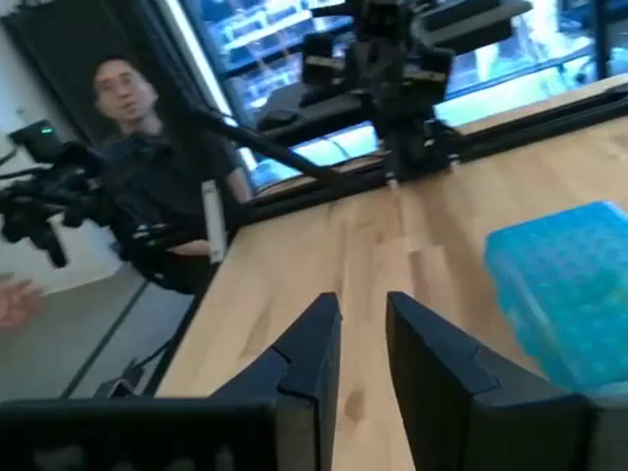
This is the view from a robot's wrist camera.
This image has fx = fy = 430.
**Question:** Need depth of pixel (x=274, y=259) from the camera.
A: 19.6 centimeters
B: 36.4 centimeters
C: 67.3 centimeters
D: 124.6 centimeters
**Answer:** C

**Question:** Identify whichever of the box @ (x=609, y=295) and pixel (x=161, y=62) lies farther from the camera.
A: pixel (x=161, y=62)
B: the box @ (x=609, y=295)
**Answer:** A

**Question:** Which is the far one, pixel (x=207, y=245) or pixel (x=586, y=284)?
A: pixel (x=207, y=245)
B: pixel (x=586, y=284)
**Answer:** A

